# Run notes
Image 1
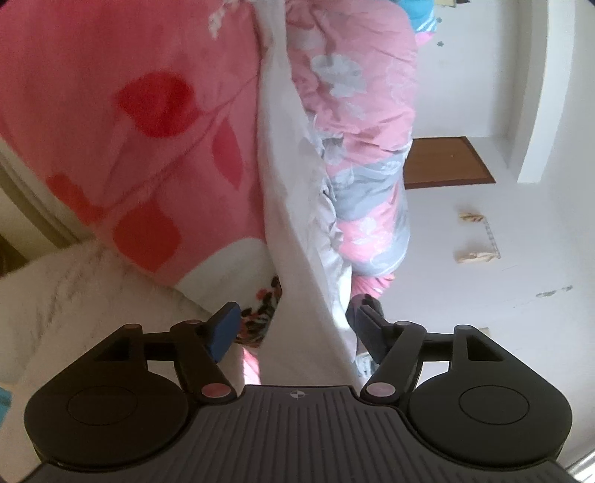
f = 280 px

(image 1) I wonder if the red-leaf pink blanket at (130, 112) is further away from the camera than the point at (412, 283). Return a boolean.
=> False
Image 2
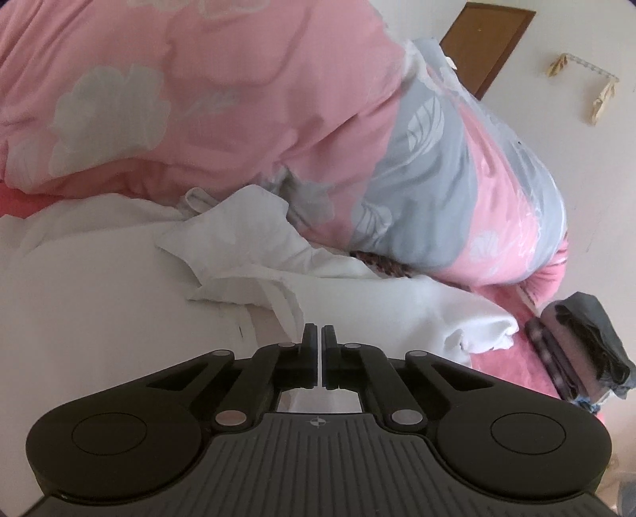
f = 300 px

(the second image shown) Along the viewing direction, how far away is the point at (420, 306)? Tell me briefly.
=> Approximately 276 millimeters.
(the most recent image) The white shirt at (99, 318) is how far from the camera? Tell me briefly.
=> About 144 millimeters.
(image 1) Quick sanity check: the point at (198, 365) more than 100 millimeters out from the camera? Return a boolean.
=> False
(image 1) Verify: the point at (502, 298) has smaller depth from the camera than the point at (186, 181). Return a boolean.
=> False
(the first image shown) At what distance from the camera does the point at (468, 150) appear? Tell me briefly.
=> Around 2562 millimeters.
